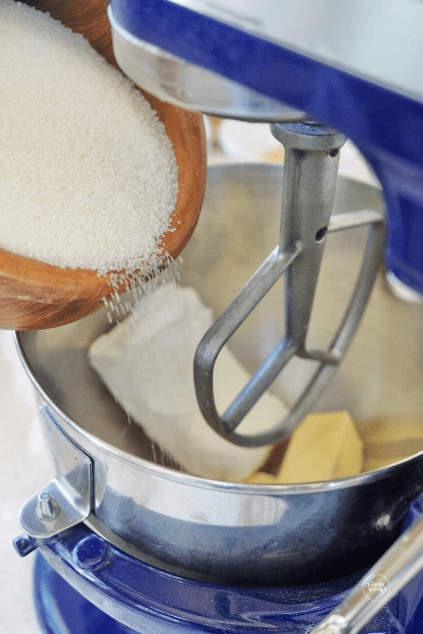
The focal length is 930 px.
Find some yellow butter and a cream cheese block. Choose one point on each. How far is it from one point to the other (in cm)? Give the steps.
Yellow butter: pixel (322, 449), depth ≈ 45.7 cm
Cream cheese block: pixel (169, 384), depth ≈ 46.1 cm
Gap across the image ≈ 8.1 cm
Depth gap = 46.1 - 45.7 = 0.4 cm
Total distance = √(gap across the image² + depth gap²) = √(8.1² + 0.4²) = 8.1 cm
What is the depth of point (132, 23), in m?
0.296
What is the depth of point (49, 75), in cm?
37.8
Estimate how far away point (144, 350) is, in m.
0.455
